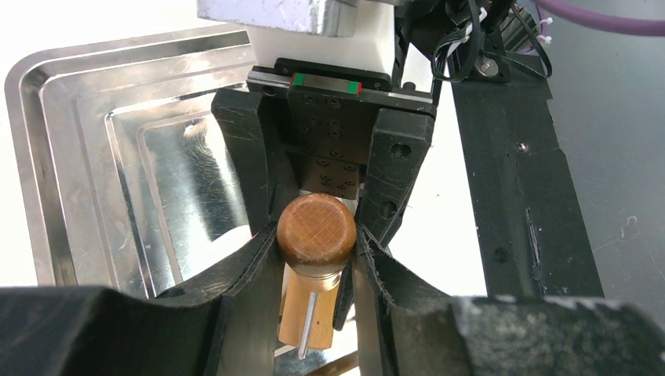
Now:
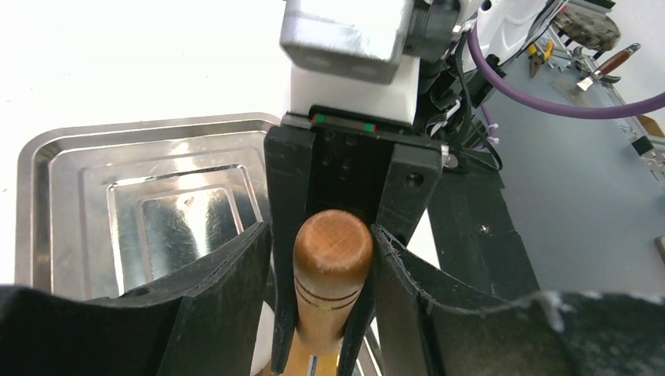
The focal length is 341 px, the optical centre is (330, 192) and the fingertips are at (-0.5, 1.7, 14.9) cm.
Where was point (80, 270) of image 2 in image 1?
[90, 206]
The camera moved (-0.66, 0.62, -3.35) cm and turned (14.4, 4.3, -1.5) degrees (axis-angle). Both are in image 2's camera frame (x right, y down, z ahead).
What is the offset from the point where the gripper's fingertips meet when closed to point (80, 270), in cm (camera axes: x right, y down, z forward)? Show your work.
In image 1: (90, 206)
Lens distortion: small
Corrected for the turn = (90, 206) rotated by (-14.4, -4.3, 1.5) degrees = (36, 291)
Parallax in x = 36 − 80 = -44 px
Pixels from centre = 36 − 330 = -294 px
Depth = (focal length × move right − pixels from centre × move ahead) / parallax = (341 × (-0.66) − (-294) × (-3.35)) / (-44) = (-225.06 − 984.9) / (-44) = -1209.96 / (-44) = 27.5 cm
Right of the camera ≈ -20.5 cm
Down from the camera ≈ 6.4 cm
Offset = (right, down, depth) − fingertips = (-20.5, 6.4, 27.5) − (-0.5, 1.7, 14.9) = (-20.0, 4.7, 12.6) cm
Would closing now pinch that exact spot? no
